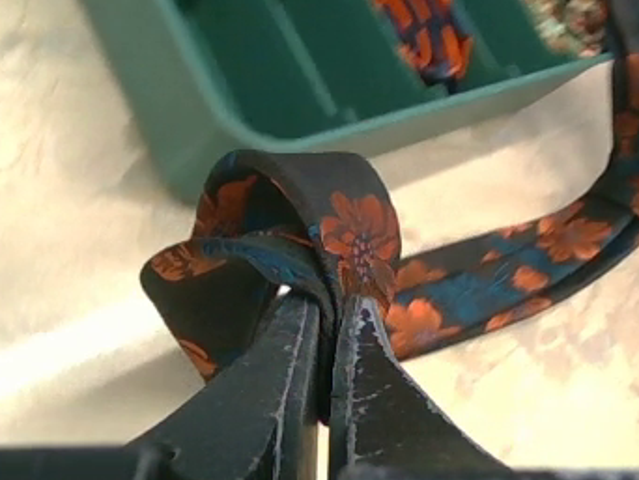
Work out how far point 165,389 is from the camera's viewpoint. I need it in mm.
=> about 313 mm
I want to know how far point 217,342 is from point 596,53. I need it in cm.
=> about 35.4 cm
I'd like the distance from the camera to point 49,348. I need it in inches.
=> about 11.7 in
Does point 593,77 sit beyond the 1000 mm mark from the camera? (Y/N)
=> N
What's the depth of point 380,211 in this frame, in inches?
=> about 6.3 in
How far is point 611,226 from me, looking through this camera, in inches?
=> about 17.5 in
